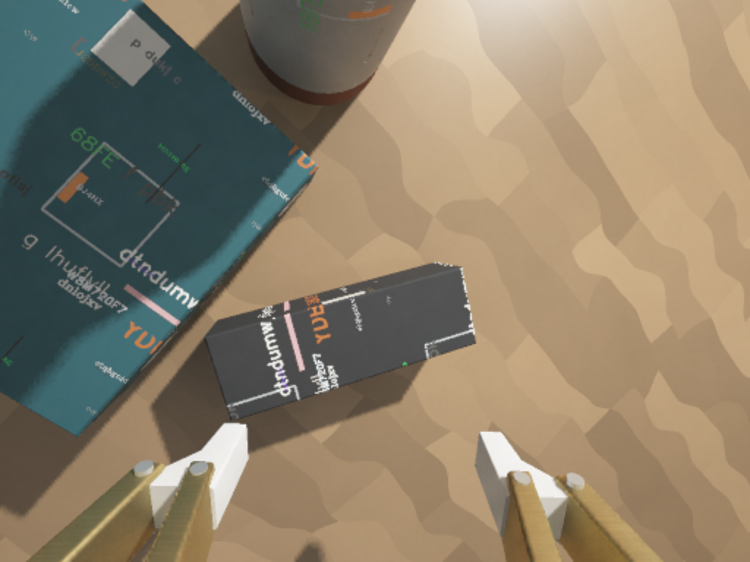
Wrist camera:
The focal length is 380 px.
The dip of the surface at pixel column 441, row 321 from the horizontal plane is 0 deg.
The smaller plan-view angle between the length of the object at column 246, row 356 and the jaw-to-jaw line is 16 deg.
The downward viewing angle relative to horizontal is 75 deg.
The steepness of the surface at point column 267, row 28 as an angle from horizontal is 90 deg.
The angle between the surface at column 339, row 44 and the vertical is 0 deg.
